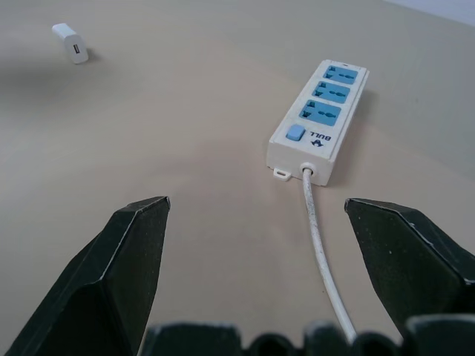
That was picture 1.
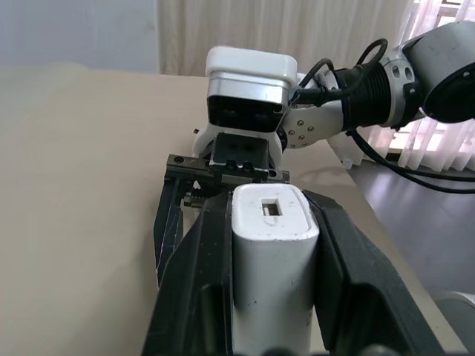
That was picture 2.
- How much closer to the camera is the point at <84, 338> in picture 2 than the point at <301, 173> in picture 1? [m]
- 0.111 m.
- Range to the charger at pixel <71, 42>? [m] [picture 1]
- 0.386 m.
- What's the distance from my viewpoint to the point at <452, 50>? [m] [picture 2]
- 0.227 m.
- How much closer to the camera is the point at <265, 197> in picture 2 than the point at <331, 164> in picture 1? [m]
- 0.153 m.
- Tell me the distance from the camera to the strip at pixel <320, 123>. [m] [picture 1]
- 0.265 m.
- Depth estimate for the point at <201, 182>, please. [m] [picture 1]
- 0.282 m.
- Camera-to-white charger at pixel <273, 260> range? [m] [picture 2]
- 0.069 m.
